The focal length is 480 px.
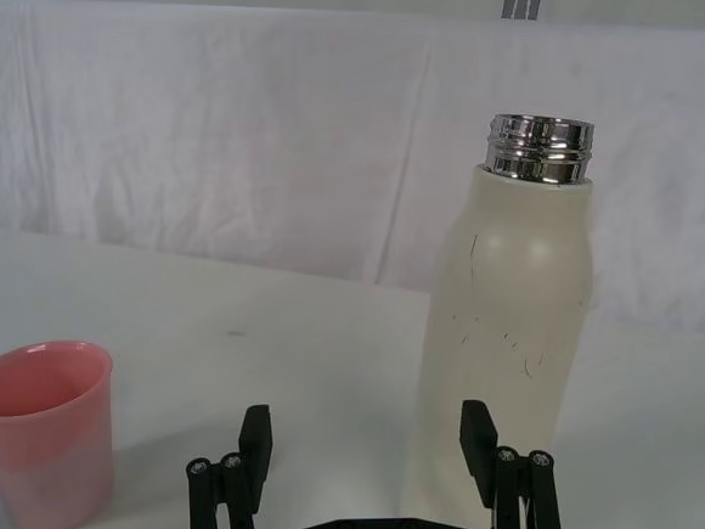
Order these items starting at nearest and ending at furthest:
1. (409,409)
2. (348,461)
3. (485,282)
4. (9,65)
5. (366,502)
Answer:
(485,282) → (366,502) → (348,461) → (409,409) → (9,65)

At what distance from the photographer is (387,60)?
1.812ft

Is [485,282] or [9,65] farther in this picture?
[9,65]

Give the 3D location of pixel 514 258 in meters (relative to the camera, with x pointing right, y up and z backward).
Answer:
(0.065, 0.002, -0.193)

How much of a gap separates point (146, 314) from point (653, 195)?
22.41 inches

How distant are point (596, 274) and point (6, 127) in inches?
33.05

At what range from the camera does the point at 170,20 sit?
1.951ft

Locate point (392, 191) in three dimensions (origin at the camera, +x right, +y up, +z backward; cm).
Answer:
(4.9, 9.2, -60.4)

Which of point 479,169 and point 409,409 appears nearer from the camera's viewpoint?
point 479,169

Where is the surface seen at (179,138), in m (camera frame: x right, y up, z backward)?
(-0.235, 0.171, -0.643)

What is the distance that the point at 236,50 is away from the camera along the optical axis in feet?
1.935

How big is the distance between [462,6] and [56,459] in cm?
77.6

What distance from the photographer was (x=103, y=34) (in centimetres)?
61.8

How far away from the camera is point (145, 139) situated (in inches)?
25.80

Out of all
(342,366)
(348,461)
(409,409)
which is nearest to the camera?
(348,461)

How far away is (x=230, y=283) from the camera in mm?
561

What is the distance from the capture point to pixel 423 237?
0.616m

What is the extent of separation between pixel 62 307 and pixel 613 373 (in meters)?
0.538

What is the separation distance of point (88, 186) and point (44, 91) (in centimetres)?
13.9

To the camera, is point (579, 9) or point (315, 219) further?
point (579, 9)

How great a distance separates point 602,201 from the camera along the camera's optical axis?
0.557 m

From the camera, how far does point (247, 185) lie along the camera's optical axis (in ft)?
2.114

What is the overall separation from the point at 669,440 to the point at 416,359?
20.2cm
